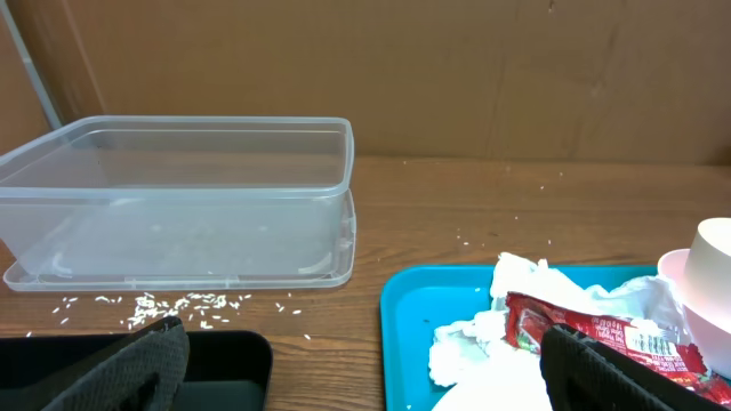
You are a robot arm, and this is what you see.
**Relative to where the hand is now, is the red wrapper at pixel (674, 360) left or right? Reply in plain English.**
Should be right.

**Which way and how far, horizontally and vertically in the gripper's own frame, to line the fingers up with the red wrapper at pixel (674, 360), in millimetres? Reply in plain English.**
Move the gripper 217 mm to the right and 139 mm down.

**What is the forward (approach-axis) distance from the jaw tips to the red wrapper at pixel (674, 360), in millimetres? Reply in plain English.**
Around 115 mm to go.

